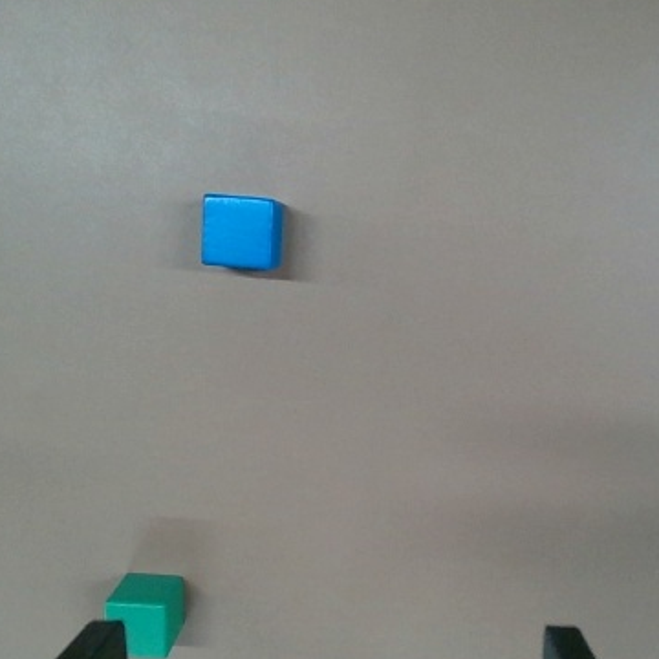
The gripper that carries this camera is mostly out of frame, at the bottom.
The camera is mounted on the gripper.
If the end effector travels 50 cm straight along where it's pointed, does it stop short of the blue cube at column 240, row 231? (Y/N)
N

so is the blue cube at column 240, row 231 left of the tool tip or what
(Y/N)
Y

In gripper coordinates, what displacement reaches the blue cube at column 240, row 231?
left: 9.0 cm; up: 12.8 cm; forward: 35.4 cm

